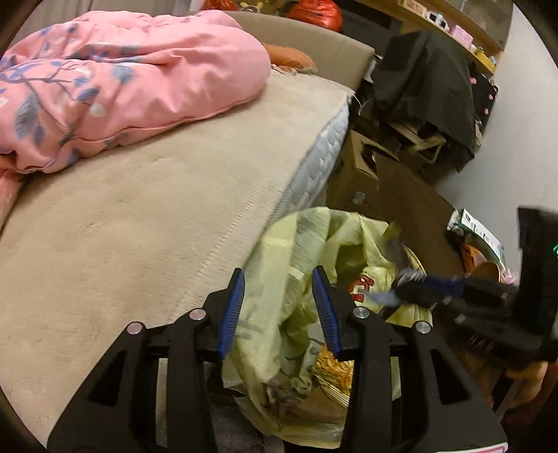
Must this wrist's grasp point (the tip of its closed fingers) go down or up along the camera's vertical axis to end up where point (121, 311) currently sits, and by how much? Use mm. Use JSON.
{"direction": "down", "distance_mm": 21}

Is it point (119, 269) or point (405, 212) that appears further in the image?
point (405, 212)

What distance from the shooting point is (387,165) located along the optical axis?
0.401 meters

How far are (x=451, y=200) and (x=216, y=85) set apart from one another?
1591 mm

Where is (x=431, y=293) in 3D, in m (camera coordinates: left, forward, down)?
(-0.127, 0.134, 0.059)

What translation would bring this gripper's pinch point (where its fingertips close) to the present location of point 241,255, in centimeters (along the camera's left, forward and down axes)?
(2.7, 2.9, -0.9)

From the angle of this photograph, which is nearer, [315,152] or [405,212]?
[405,212]

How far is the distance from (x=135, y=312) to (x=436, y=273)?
313 millimetres

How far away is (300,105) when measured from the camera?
0.458 metres

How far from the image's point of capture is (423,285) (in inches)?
5.69

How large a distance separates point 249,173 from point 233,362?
180 millimetres

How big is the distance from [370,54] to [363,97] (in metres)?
0.301

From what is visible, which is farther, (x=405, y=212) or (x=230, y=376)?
(x=405, y=212)

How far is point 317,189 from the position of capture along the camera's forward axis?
37.9 centimetres

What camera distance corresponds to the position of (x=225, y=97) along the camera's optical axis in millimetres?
279

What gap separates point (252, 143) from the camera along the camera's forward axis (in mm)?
263

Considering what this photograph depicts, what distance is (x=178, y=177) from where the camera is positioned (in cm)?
18.9

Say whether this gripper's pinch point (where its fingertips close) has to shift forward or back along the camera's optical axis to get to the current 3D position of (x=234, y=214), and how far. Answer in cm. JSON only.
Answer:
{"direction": "forward", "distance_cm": 4.8}

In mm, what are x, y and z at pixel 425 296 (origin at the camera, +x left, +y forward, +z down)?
(-123, 137, 62)

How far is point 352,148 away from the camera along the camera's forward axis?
0.908 metres

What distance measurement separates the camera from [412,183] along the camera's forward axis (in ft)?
1.186

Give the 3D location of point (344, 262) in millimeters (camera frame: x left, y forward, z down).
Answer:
(-80, 240, 47)

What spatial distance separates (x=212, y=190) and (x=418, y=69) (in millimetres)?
1165

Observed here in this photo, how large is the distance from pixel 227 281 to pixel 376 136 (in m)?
1.622

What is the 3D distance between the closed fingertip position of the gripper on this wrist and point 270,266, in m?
0.049

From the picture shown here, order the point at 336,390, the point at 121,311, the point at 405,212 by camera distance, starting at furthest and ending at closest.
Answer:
the point at 405,212 > the point at 336,390 > the point at 121,311

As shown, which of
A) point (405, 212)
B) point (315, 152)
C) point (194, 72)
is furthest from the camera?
point (315, 152)
